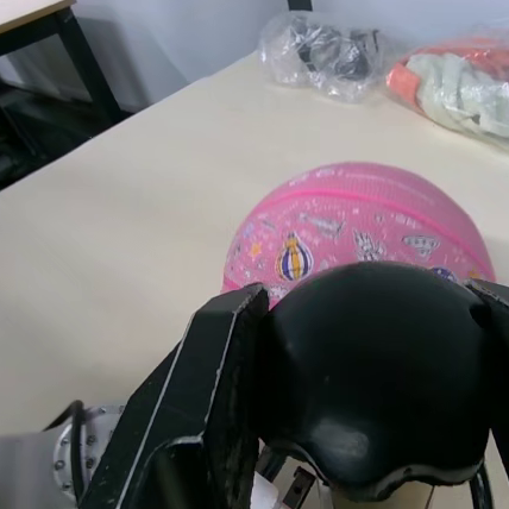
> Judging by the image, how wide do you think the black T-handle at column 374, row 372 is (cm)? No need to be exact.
About 4 centimeters
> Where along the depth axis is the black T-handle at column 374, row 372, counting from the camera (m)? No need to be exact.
About 0.07 meters
